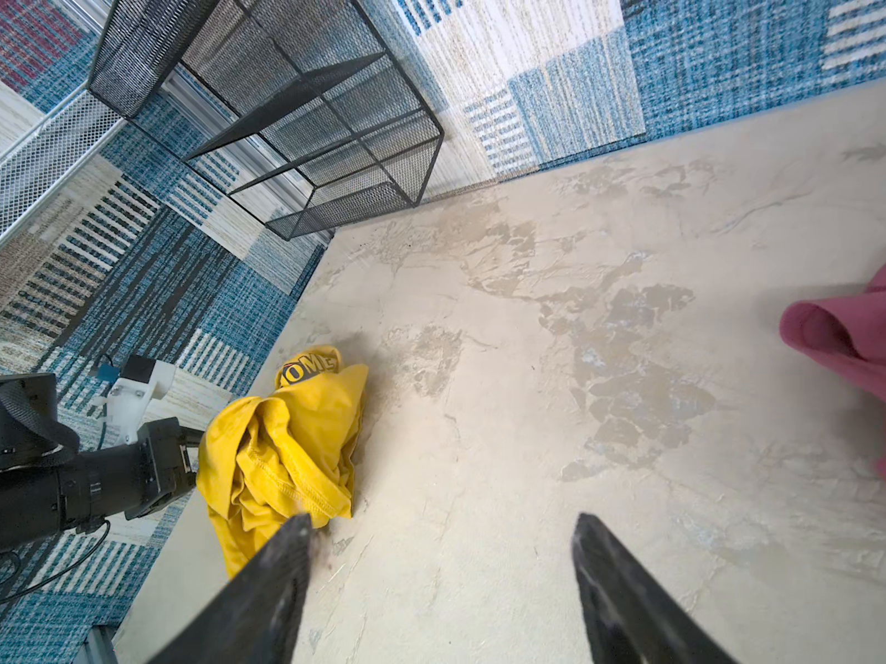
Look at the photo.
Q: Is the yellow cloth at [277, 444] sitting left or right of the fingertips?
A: Left.
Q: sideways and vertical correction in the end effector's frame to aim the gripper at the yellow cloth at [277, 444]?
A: 14.6 cm left, 15.3 cm down.
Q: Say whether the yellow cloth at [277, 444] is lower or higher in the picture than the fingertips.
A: Higher.
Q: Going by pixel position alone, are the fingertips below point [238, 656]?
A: No.
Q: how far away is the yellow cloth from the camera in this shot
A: 33.8 cm.
